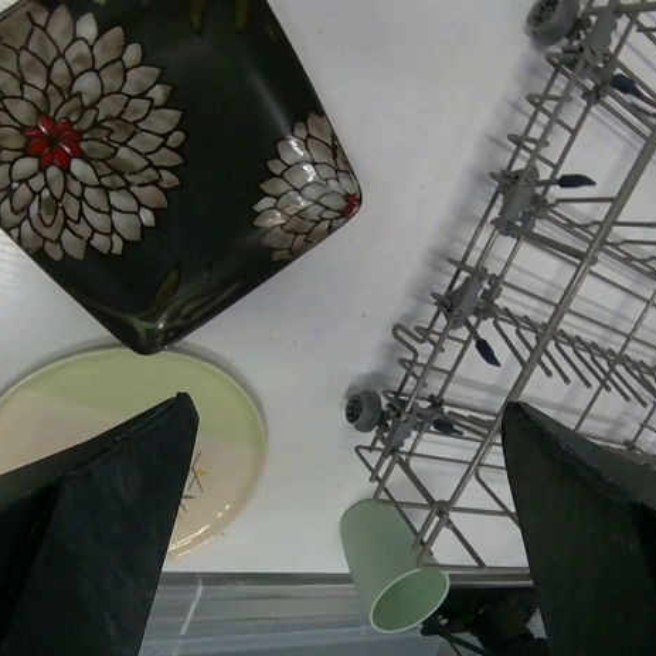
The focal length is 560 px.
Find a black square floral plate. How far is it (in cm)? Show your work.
Position in the image: (116, 156)
Edge pixels: (8, 235), (286, 39)
Apparent span = sqrt((286 - 8)**2 + (235 - 39)**2) = 340 px
Actual span ~ 19.6 cm
Distance from the camera = focal length * actual span / apparent span = 560 * 19.6 / 340 = 32.3 cm
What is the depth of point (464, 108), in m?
0.411
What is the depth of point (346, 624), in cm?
63.4
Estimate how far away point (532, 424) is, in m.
0.123
